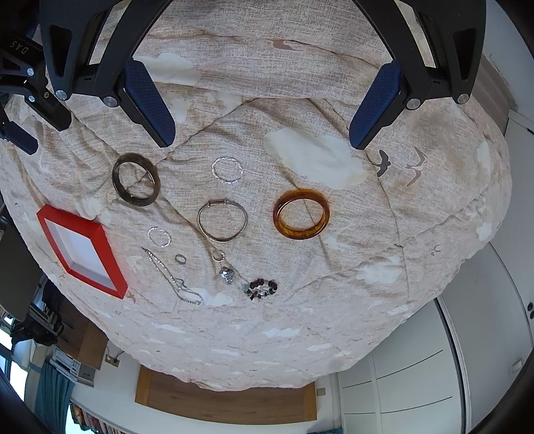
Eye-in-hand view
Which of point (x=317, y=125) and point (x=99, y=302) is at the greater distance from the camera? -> point (x=99, y=302)
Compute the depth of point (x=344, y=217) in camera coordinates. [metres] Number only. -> 0.270
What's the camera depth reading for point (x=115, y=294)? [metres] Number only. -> 0.358
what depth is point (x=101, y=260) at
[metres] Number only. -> 0.276
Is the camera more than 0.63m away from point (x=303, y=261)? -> Nope.
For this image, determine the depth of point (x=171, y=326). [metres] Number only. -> 0.520
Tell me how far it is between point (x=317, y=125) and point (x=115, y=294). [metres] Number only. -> 0.521
